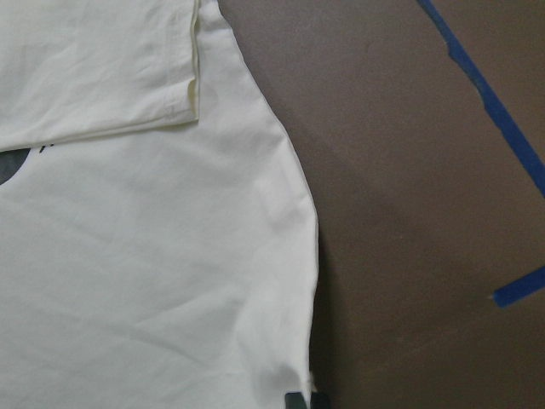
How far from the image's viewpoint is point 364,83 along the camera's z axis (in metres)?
0.25

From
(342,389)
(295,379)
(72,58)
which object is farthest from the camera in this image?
(72,58)

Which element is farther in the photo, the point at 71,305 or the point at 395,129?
the point at 71,305

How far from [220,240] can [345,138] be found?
10.3 centimetres

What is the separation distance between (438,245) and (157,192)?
18.3cm

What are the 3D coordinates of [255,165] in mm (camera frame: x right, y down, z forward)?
(-12, -24, 256)

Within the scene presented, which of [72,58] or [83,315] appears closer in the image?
[83,315]

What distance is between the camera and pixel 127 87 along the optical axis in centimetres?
28.3

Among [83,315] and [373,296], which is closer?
[373,296]

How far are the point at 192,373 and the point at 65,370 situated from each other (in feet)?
0.29

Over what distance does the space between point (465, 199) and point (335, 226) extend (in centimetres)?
7.7

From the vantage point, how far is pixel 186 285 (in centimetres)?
25.5

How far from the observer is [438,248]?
0.23 metres

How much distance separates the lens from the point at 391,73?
0.25m

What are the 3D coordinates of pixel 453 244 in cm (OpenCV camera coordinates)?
(10.5, 2.4, 23.0)

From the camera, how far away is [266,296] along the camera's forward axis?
23.6 centimetres

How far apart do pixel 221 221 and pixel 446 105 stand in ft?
0.52

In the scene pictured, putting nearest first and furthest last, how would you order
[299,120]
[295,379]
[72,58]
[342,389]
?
1. [295,379]
2. [342,389]
3. [299,120]
4. [72,58]

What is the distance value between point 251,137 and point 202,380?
15.7cm

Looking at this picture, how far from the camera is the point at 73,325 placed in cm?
26.6

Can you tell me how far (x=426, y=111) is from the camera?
0.800 ft

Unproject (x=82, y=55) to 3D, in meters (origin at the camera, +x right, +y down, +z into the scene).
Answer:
(-0.143, -0.110, 0.294)

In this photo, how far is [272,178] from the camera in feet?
0.83
